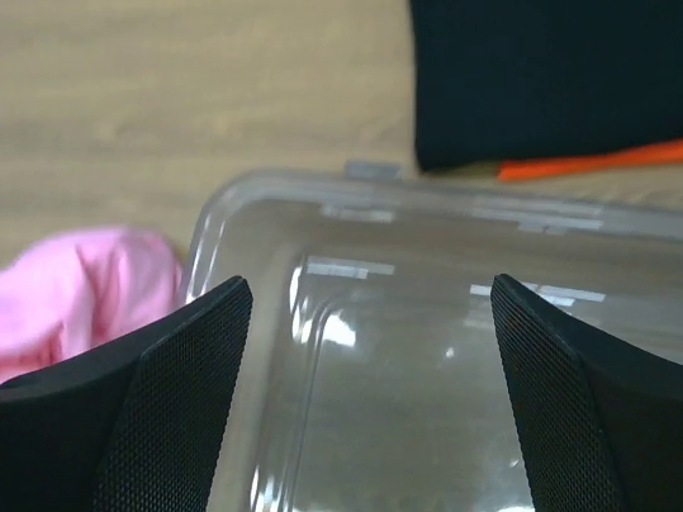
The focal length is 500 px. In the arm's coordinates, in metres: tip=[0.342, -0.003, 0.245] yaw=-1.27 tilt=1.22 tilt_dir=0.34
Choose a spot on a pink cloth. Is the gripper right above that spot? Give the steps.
Pink cloth: pixel (84, 288)
Going straight down, the gripper lands at: (418, 354)
Gap right in the image ≈ -0.210 m
Gap up in the image ≈ 0.039 m
Image right, in the arm's axes = (cos(yaw), sin(yaw)) = (cos(-1.27), sin(-1.27)) = (0.296, -0.955)
Image up, in the arm's axes = (-sin(yaw), cos(yaw)) = (0.955, 0.296)
Move = gap right × image right + gap up × image up = -0.210 × (0.296, -0.955) + 0.039 × (0.955, 0.296) = (-0.025, 0.212) m
Target = tip + move = (0.342, -0.003) + (-0.025, 0.212) = (0.317, 0.209) m
Length of the move = √((-0.025)² + 0.212²) = 0.213 m
Lined up (within 0.02 m)? 0.213 ≥ 0.02, so no
